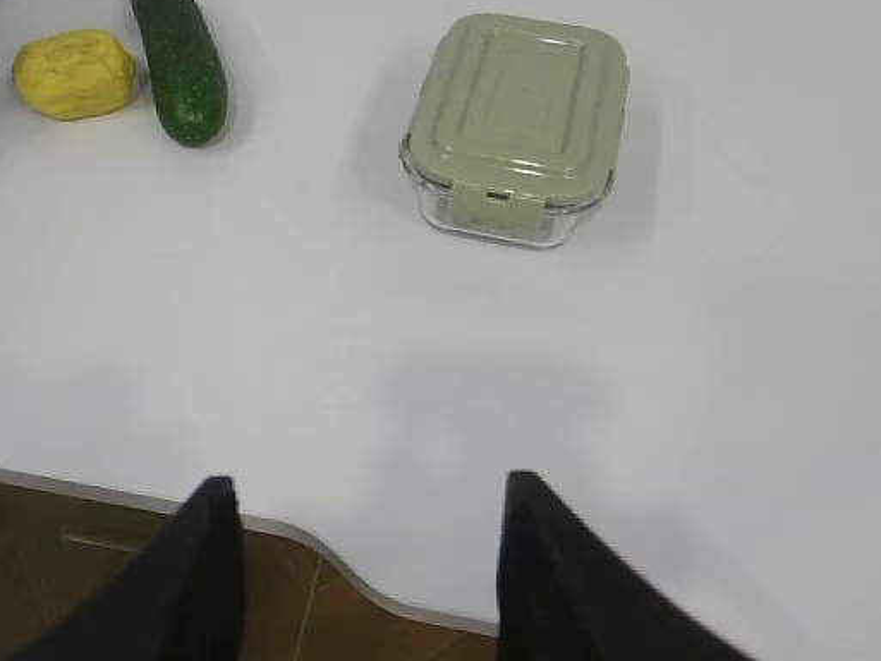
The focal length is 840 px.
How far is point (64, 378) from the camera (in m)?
0.405
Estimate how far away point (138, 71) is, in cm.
53.7
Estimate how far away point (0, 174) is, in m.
0.484
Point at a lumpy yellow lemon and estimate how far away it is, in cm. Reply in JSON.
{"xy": [76, 72], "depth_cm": 48.3}
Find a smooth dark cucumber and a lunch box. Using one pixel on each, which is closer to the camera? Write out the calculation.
Smooth dark cucumber: at (179, 55), depth ≈ 48.9 cm
Lunch box: at (516, 127), depth ≈ 42.2 cm
Comparison: 42.2 < 48.9
Closer to the camera: lunch box
